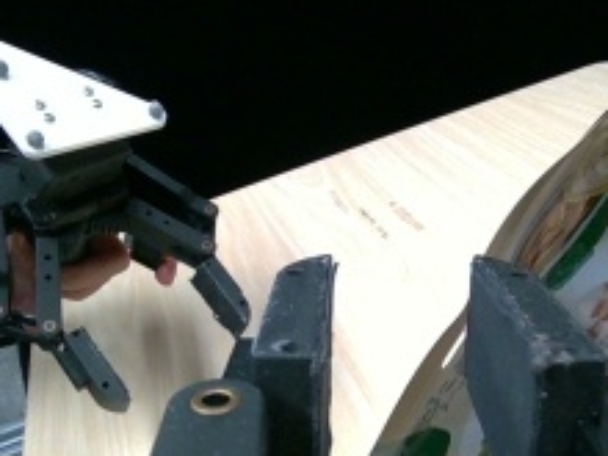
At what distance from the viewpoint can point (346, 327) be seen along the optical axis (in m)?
0.367

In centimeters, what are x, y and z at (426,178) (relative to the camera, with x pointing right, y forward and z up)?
(10.3, 49.7, 4.1)

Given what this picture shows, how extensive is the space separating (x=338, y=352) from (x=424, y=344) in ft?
0.166

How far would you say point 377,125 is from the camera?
1.231 metres

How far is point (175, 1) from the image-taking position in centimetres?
103.3

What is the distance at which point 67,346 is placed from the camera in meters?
0.266

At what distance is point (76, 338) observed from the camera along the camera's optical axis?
0.875ft

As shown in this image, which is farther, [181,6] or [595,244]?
[181,6]

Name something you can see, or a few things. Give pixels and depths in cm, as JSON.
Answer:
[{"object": "snack pouch", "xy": [598, 247], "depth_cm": 13.2}]

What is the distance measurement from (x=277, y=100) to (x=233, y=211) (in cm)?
67.0

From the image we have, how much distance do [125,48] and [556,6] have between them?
0.850 meters

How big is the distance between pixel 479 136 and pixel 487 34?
30.18 inches

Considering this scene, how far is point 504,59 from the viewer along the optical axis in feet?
4.079

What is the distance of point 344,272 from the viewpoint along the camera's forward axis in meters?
0.414

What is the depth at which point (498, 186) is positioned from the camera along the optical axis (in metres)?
0.462

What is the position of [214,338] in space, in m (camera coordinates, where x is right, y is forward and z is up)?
(-0.057, 0.388, -0.072)

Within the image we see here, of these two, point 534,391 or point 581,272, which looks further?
point 581,272
